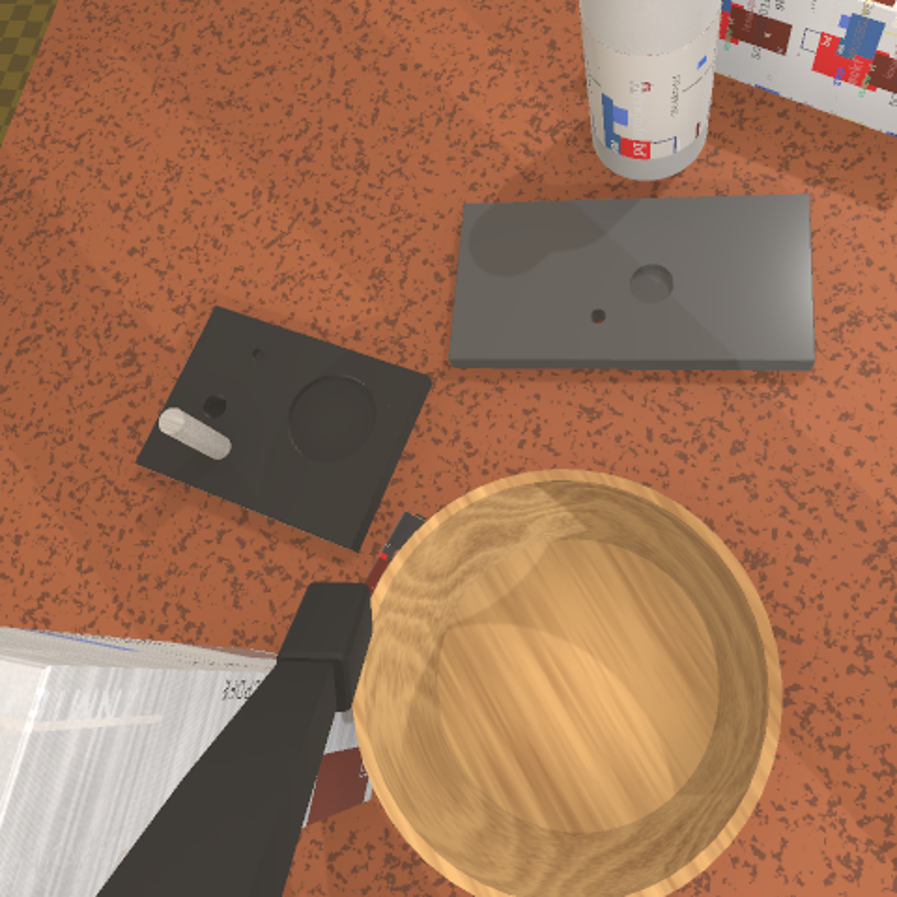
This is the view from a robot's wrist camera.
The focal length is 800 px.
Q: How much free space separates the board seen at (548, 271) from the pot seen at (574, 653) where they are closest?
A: 0.065 m
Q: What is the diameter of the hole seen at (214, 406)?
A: 0.011 m
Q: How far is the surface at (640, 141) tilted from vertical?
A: 0°
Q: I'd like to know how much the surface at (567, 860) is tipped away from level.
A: 79°
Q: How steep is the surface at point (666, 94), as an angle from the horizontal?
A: 90°
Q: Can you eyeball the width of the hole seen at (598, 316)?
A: 0.006 m
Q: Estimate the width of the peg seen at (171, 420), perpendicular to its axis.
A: 0.010 m
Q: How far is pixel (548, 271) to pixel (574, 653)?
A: 0.154 m
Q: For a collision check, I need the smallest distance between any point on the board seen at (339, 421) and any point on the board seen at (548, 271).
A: 0.011 m
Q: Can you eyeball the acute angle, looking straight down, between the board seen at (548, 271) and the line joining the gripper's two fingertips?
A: 3°
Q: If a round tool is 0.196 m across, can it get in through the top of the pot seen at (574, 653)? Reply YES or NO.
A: NO
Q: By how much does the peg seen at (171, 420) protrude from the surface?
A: 0.036 m
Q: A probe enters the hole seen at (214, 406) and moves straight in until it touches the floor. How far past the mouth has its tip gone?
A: 0.007 m
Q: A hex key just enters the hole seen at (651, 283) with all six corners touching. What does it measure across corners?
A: 0.018 m
